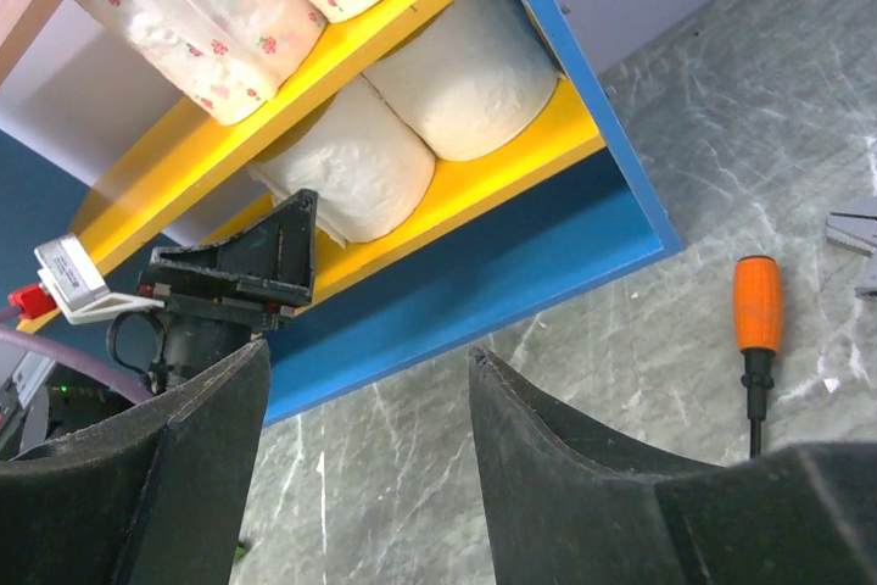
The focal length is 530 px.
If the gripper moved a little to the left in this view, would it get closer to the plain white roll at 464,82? No.
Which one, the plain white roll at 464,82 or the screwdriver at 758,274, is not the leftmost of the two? The screwdriver.
